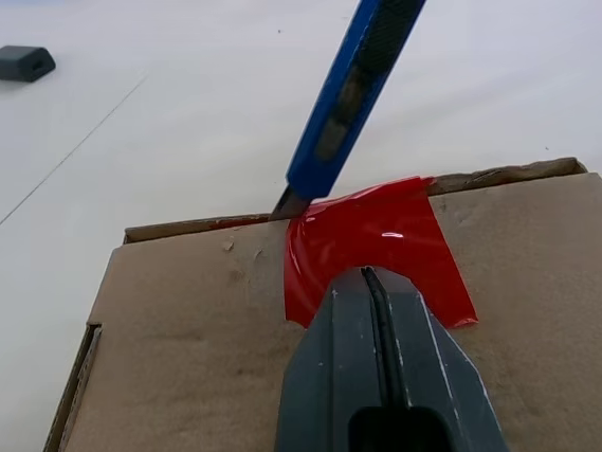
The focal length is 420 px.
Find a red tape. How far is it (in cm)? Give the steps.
Pixel: (368, 241)
Edge pixels: (285, 252), (449, 251)
Size in the image = sqrt((449 - 285)^2 + (252 - 251)^2) = 164 px
Real size: about 4.4 cm
Distance = focal length * real size / size in the image = 420 * 4.4 / 164 = 11.3 cm
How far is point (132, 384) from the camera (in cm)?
9.5
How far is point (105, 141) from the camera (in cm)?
27.1
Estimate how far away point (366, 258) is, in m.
0.11
